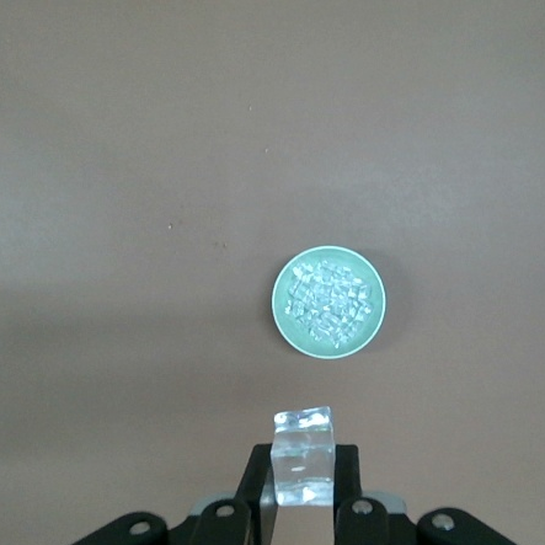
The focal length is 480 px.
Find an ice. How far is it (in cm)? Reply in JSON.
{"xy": [304, 448], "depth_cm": 15.1}
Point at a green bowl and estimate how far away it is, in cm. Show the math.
Pixel: (321, 350)
Edge pixels: (272, 302), (385, 302)
Apparent size = 385 - 272 = 113 px
True size ≈ 13.6 cm
Depth = focal length * true size / apparent size = 480 * 13.6 / 113 = 57.8 cm
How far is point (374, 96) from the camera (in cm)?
59.1
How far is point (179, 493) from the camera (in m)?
0.639
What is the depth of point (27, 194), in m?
0.594
